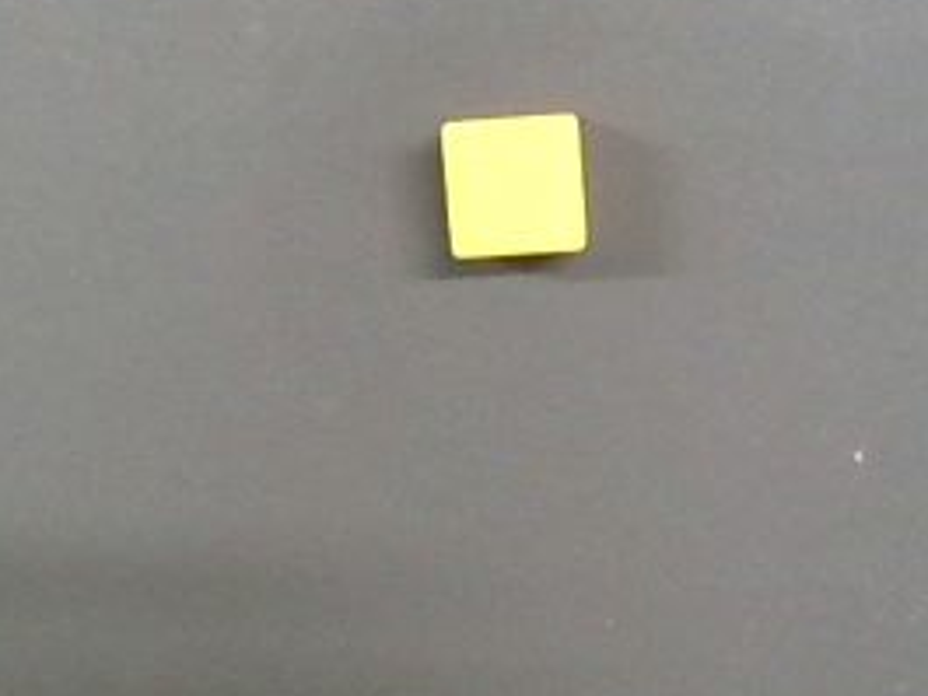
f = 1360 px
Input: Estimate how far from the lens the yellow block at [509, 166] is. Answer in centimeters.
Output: about 49.3 cm
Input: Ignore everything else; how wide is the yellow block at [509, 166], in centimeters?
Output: about 5.0 cm
